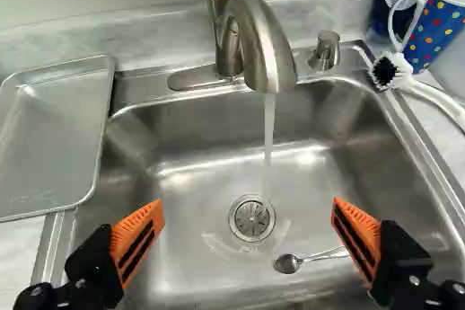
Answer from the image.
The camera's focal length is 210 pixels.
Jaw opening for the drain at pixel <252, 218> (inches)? about 4.4 in
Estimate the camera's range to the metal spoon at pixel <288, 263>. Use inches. about 18.4 in
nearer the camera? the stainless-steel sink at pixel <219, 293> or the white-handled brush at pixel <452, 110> the white-handled brush
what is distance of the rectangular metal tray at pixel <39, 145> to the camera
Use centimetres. about 36.8 cm
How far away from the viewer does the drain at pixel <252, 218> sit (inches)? about 20.4 in
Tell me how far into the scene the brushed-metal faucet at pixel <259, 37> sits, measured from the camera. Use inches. about 7.5 in
